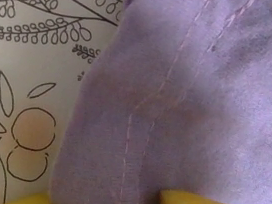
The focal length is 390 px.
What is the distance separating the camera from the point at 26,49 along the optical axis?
0.286ft

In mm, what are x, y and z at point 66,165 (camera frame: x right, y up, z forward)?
(-14, -13, 81)

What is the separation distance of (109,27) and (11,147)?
1.46 inches

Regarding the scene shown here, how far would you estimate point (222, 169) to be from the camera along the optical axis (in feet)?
0.313

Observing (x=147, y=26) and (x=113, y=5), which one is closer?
(x=147, y=26)

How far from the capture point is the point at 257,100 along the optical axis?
0.301 ft

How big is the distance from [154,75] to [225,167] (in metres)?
0.033

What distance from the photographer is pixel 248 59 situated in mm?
87

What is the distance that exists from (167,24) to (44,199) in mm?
46

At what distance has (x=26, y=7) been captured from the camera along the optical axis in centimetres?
8.6

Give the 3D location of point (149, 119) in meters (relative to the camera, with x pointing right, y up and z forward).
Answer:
(0.003, -0.003, 0.081)

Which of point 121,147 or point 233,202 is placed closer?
point 121,147

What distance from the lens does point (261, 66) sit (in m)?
0.089

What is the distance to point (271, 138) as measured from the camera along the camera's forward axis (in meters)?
0.097

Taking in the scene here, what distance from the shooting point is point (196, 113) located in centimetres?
8.7

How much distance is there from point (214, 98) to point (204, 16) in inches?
0.77
